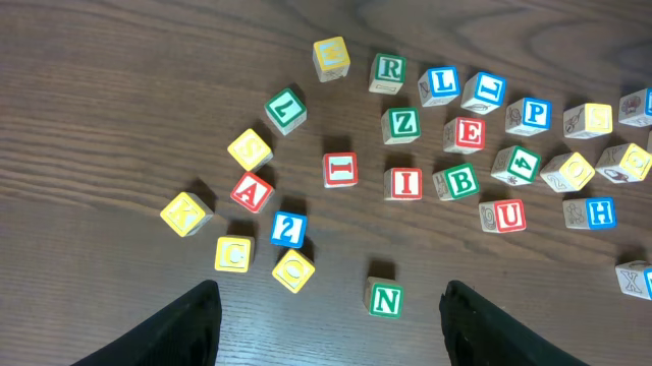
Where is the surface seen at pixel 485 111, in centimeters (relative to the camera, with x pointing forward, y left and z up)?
(35.5, -16.9, 7.8)

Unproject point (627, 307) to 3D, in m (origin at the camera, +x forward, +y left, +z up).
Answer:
(0.356, -0.324, -0.135)

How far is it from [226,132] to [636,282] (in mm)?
450

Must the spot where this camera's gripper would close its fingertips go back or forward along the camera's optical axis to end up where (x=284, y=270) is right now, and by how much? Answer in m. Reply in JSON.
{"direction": "forward", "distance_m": 0.206}

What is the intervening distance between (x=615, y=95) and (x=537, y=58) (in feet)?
0.334

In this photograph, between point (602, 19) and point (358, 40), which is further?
point (602, 19)

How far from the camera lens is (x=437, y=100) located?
341 millimetres

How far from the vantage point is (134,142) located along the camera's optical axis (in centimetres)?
33.2

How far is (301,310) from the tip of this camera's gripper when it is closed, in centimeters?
25.3

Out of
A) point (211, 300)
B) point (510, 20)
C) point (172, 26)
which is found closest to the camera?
point (211, 300)

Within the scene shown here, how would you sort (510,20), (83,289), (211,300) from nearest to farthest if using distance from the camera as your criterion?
(211,300) < (83,289) < (510,20)

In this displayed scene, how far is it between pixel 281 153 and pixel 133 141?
5.86 inches

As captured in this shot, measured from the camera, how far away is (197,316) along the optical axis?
82 mm

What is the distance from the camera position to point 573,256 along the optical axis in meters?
0.357

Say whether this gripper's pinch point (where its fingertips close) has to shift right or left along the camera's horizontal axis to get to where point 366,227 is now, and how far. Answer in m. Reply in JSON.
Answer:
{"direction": "right", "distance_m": 0.040}

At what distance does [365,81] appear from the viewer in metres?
0.357

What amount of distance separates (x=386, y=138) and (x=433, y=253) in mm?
129

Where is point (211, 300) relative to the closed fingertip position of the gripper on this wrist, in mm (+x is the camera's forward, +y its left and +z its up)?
(-4, 31, 1)

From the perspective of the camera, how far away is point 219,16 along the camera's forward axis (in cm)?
35.2

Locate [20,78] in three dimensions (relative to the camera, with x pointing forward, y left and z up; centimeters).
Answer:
(32.9, 30.9, 10.5)

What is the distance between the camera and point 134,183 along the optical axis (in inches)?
12.90

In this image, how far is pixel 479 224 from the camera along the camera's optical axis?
35.2cm

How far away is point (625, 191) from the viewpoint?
369 mm

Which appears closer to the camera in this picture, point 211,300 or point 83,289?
point 211,300

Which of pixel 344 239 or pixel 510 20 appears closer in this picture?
pixel 344 239

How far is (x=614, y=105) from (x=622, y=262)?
0.179 meters

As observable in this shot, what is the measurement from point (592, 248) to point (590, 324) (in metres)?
0.081
